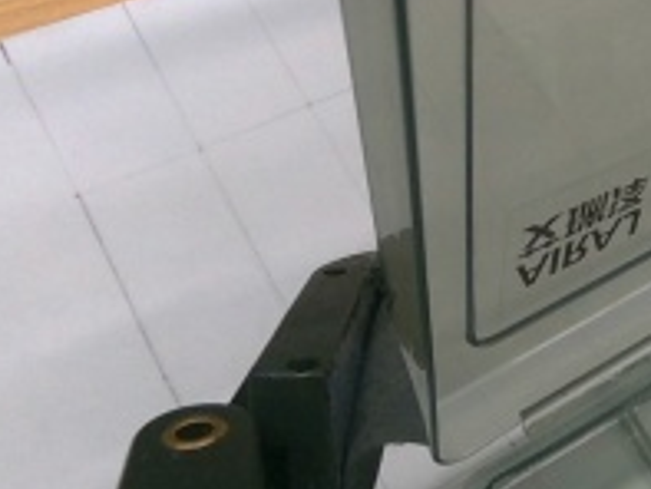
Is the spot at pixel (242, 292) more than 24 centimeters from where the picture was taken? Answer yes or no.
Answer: no
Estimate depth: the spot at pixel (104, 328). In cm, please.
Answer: I'd say 17 centimeters.
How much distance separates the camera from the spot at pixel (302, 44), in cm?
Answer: I'd say 20 centimeters.
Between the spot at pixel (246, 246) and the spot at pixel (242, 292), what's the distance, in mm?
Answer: ~12 millimeters
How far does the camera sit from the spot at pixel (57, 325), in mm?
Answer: It's roughly 174 millimeters from the lens.
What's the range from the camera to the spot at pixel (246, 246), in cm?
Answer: Close to 18 centimeters.
